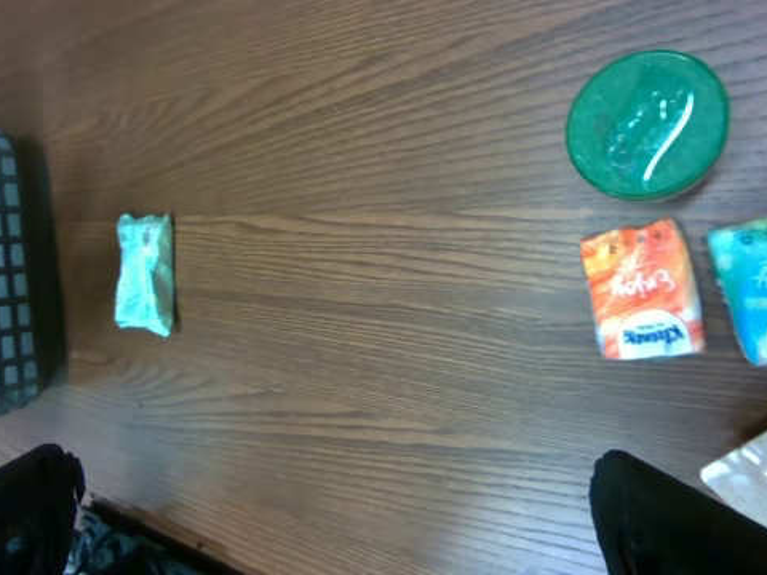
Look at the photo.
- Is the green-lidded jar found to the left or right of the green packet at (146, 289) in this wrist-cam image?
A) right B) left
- A)
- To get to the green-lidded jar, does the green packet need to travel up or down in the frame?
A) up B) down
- A)
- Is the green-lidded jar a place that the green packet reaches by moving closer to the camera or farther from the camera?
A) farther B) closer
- B)
